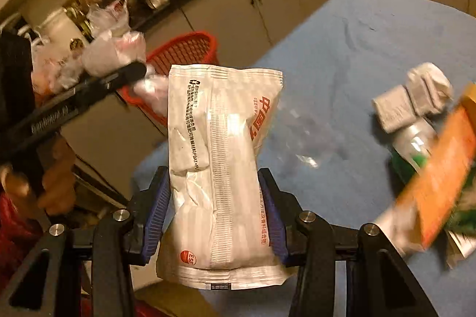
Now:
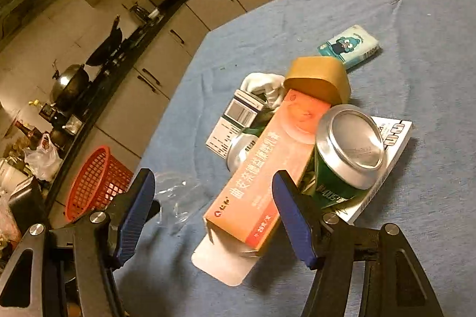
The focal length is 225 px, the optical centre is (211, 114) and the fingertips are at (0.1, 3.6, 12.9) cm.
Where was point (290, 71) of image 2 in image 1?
[468, 91]
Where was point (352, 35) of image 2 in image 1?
out of view
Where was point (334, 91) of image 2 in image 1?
out of view
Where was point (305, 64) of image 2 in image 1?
out of view
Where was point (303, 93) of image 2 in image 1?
[468, 117]
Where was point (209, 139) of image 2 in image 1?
[381, 100]
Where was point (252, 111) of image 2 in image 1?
[429, 101]
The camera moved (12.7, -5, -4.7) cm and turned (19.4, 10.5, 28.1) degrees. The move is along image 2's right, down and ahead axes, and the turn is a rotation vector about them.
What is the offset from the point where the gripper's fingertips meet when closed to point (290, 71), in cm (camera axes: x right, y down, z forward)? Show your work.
In image 1: (468, 91)
Lens distortion: too large to triangulate
Depth: about 21.9 cm
Right of the camera: about 8.1 cm
Down from the camera: about -4.4 cm
From the fingertips = (right, down, depth) - fingertips = (8.1, -4.4, 21.9) - (0.1, 3.6, 12.9) = (8.0, -8.0, 9.0) cm
Would closing now pinch that exact spot? no
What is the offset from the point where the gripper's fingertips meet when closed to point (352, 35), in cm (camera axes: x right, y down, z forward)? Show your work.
In image 1: out of view, so can't triangulate
Depth: about 24.1 cm
Right of the camera: about 18.7 cm
Down from the camera: about -10.5 cm
From the fingertips = (right, down, depth) - fingertips = (18.7, -10.5, 24.1) - (0.1, 3.6, 12.9) = (18.6, -14.1, 11.2) cm
Would closing now pinch that exact spot? no
